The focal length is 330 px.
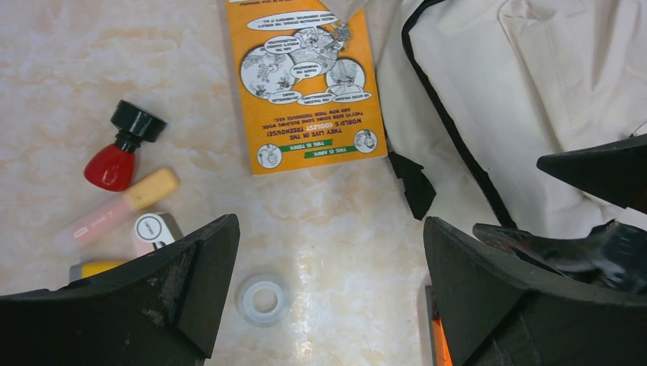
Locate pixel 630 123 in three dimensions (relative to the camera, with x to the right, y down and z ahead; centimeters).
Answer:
(31.2, -6.2, 33.7)

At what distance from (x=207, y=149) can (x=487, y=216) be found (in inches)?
10.81

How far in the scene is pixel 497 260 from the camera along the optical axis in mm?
93

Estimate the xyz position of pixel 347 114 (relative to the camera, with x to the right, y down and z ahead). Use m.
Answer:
(0.018, -0.065, 0.314)

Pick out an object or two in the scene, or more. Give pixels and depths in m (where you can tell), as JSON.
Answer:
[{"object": "red bottle", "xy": [114, 162], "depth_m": 0.281}, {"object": "pink-and-yellow stick", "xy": [114, 210], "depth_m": 0.292}, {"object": "clear tape ring", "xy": [261, 299]}, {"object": "orange booklet", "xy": [310, 85], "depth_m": 0.310}]

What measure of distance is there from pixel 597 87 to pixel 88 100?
0.493 m

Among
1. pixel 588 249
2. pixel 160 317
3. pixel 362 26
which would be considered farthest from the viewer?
pixel 362 26

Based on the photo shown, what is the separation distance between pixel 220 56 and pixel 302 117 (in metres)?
0.104

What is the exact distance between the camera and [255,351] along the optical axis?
0.319m

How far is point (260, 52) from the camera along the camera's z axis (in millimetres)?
306

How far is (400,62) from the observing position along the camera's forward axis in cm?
34.6

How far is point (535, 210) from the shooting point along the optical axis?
0.346m

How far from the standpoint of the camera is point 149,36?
12.39 inches

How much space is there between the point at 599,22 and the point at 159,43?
16.73 inches

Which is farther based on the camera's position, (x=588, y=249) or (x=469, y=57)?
(x=469, y=57)

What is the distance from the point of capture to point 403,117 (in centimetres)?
32.2

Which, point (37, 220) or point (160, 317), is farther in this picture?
point (37, 220)

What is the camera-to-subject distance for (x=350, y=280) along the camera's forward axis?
0.333m
